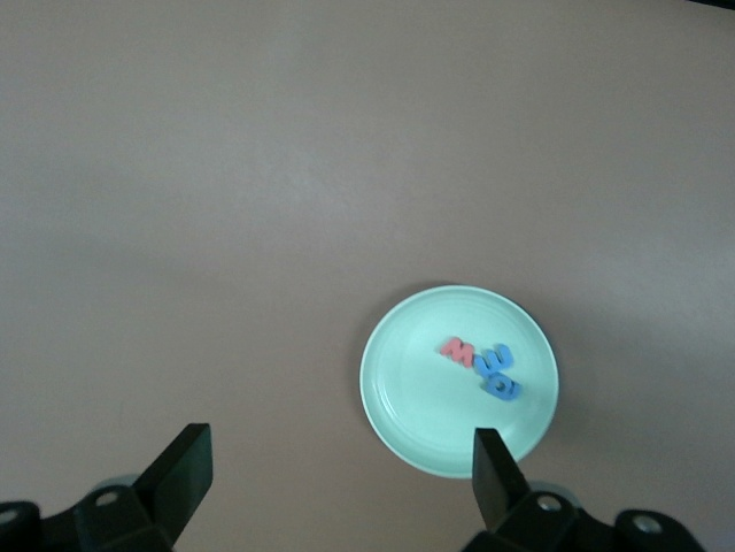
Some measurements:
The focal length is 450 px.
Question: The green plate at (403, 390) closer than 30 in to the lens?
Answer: Yes

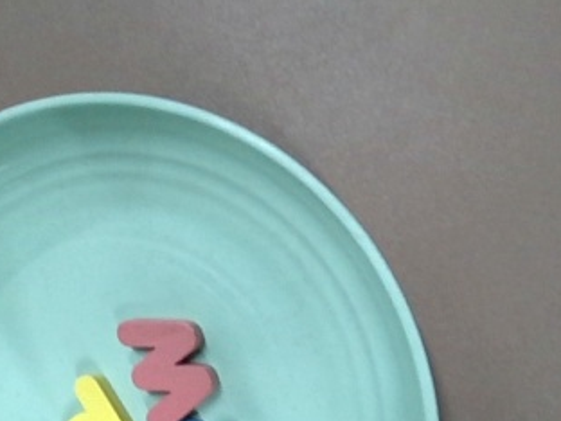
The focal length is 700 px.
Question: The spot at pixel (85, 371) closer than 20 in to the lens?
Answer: Yes

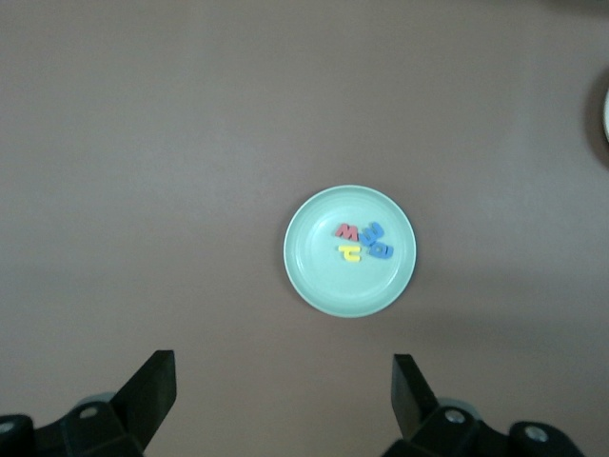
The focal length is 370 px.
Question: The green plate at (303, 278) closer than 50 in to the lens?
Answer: Yes

